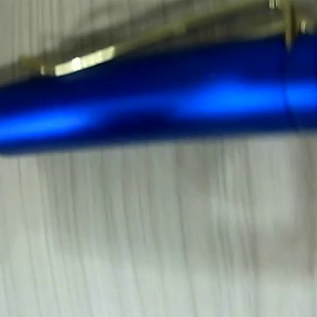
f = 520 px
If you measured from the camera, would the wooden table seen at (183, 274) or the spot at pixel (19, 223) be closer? The wooden table seen at (183, 274).
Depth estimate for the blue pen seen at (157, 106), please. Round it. 7 cm.
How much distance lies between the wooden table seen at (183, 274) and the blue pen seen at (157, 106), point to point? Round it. 3 cm.
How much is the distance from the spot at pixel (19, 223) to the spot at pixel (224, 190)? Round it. 5 cm.
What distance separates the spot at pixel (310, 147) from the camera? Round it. 7 cm.
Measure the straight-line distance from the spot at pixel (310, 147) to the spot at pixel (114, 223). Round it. 4 cm.
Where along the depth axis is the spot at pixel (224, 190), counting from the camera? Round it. 7 cm.
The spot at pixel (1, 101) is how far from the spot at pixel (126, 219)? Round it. 3 cm.
